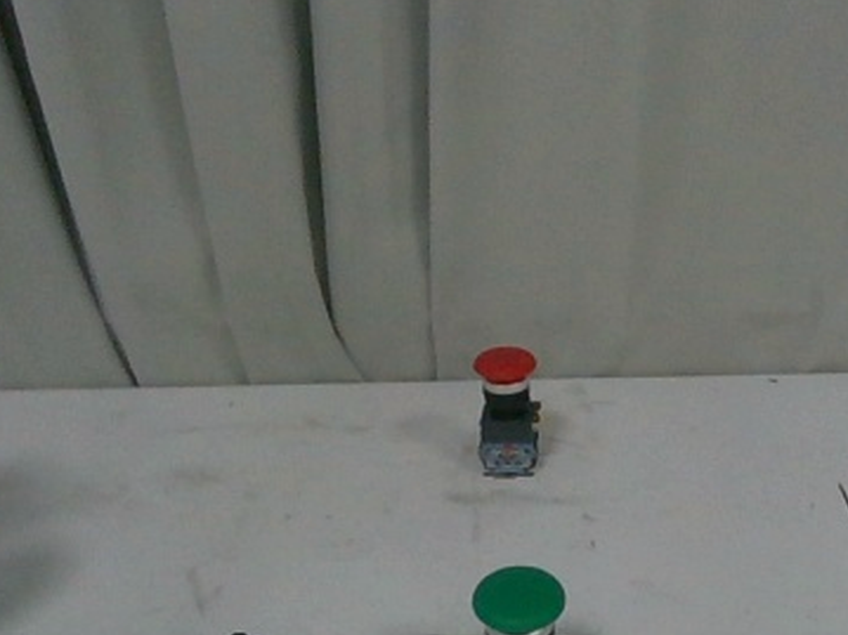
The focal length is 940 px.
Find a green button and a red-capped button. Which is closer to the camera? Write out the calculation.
Green button: pixel (520, 598), depth ≈ 38.9 cm
Red-capped button: pixel (504, 367), depth ≈ 57.2 cm
Comparison: 38.9 < 57.2
Closer to the camera: green button
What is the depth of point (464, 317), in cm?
67.1
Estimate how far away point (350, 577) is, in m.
0.521
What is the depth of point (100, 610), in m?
0.504
